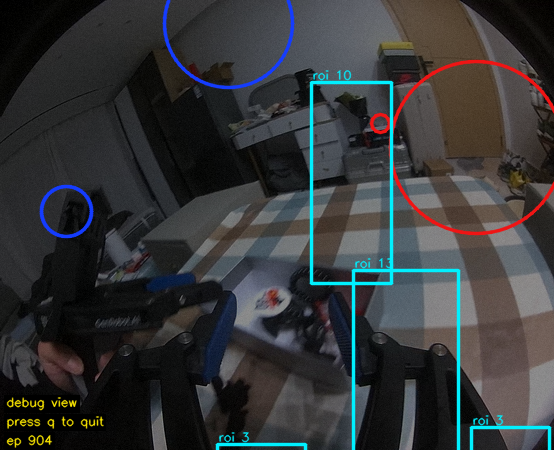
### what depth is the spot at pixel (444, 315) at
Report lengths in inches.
6.6

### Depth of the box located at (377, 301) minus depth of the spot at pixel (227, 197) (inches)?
-21.0

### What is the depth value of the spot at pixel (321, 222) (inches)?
16.7

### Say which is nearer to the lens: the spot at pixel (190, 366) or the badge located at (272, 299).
spot at pixel (190, 366)

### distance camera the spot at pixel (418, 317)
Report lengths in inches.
7.1

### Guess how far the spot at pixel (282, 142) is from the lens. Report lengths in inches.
81.7

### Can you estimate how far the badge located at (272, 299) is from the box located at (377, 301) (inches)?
4.2

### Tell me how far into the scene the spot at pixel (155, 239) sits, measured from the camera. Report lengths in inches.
25.1

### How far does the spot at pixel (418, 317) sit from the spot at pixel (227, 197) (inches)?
26.0

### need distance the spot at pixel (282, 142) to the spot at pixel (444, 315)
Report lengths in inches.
87.1

